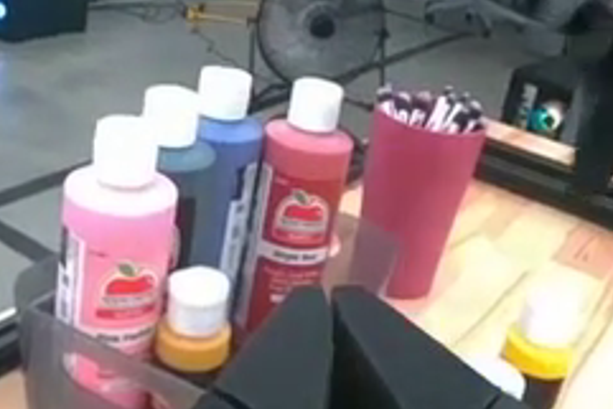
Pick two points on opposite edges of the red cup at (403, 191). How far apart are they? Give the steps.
Real size: about 6.7 cm
Opposite edges: (362, 185), (462, 200)
Size in pixels = sqrt((462 - 362)^2 + (200 - 185)^2) = 101 px
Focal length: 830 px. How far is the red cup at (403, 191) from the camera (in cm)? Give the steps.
Depth = focal length * real size / size in pixels = 830 * 6.7 / 101 = 55.1 cm
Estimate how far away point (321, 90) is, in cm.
44.8
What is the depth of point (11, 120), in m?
2.87
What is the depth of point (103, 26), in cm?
400.2
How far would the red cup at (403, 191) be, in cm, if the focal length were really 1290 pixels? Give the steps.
Depth = focal length * real size / size in pixels = 1290 * 6.7 / 101 = 85.6 cm
